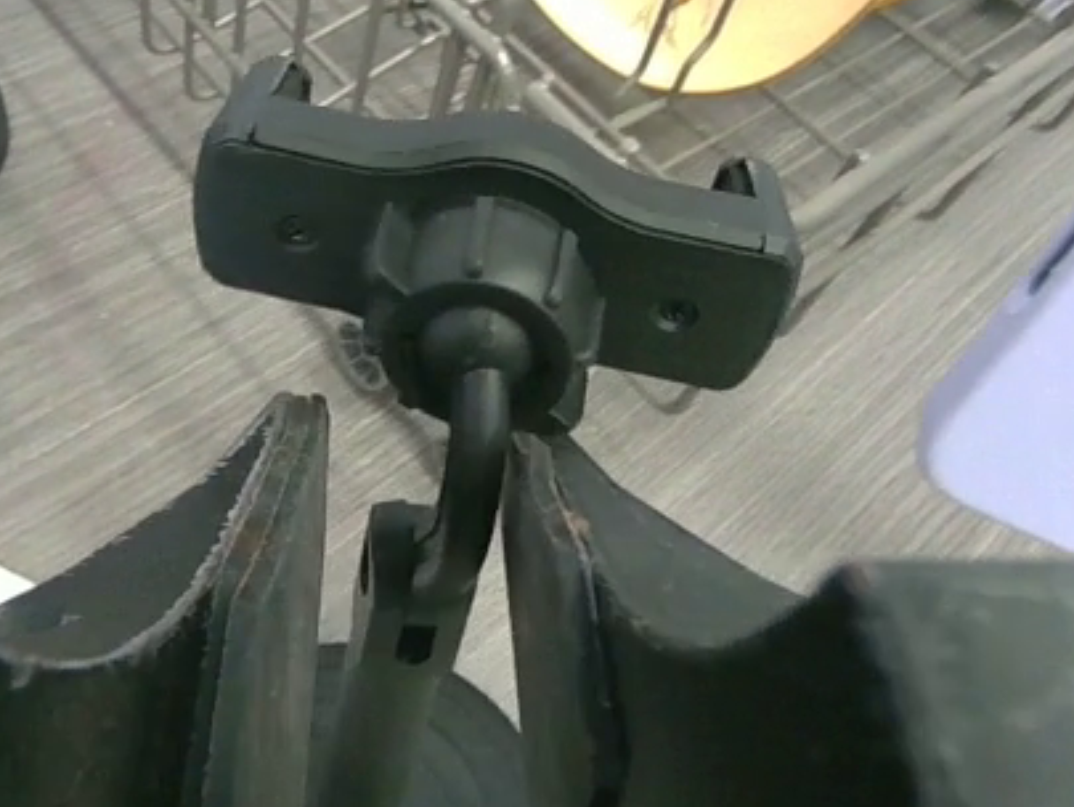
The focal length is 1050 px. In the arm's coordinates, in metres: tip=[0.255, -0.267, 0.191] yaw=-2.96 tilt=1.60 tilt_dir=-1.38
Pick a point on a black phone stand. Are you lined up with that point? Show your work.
Black phone stand: at (489, 224)
Going straight down, the gripper lands at: (413, 431)
Offset right in the image ≈ 0.003 m
Offset up in the image ≈ 0.005 m
Image right, in the arm's axes = (cos(yaw), sin(yaw)) = (cos(-2.96), sin(-2.96)) = (-0.984, -0.181)
Image up, in the arm's axes = (-sin(yaw), cos(yaw)) = (0.181, -0.984)
Move = offset right × image right + offset up × image up = 0.003 × (-0.984, -0.181) + 0.005 × (0.181, -0.984) = (-0.002, -0.005) m
Goal = tip + move = (0.255, -0.267) + (-0.002, -0.005) = (0.253, -0.272) m
Distance to move = √((-0.002)² + (-0.005)²) = 0.005 m
Lined up (within 0.02 m)? 0.005 < 0.02, so yes
